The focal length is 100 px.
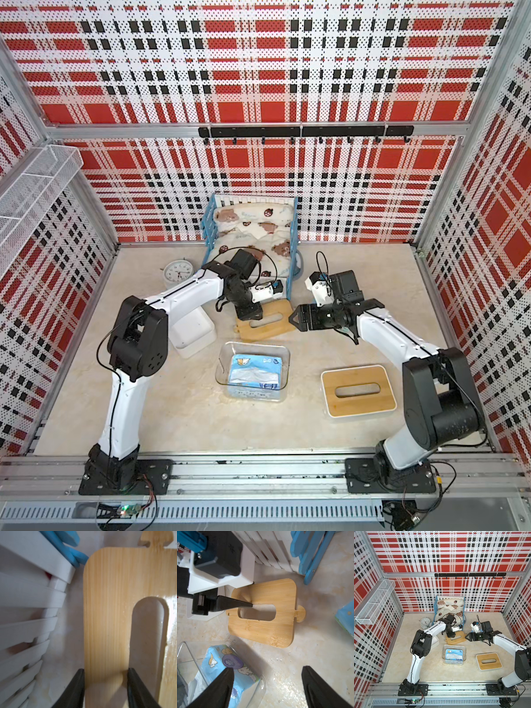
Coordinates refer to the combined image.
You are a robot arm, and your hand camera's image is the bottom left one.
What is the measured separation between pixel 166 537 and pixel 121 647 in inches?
3.43

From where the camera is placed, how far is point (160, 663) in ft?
0.266

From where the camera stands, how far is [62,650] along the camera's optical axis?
146 millimetres

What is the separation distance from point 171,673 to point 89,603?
0.093 m

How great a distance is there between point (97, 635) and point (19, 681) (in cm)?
10.2

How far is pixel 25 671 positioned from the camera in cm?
12.7

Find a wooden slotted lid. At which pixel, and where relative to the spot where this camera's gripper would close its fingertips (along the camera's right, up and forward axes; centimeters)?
[106,608], offset (-0.2, 5.8, -1.6)

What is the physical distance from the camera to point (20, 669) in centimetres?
11.2

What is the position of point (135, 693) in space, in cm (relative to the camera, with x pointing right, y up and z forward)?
(3.3, -4.9, 6.7)

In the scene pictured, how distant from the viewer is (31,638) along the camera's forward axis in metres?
0.106

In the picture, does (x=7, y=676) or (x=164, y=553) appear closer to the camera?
(x=164, y=553)

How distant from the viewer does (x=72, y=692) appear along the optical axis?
68mm

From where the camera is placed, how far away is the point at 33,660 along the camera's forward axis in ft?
0.434

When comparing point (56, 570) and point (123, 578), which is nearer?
point (123, 578)

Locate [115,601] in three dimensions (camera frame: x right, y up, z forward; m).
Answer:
(0.022, 0.014, 0.077)

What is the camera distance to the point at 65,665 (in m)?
0.147

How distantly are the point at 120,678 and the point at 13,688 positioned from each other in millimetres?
109
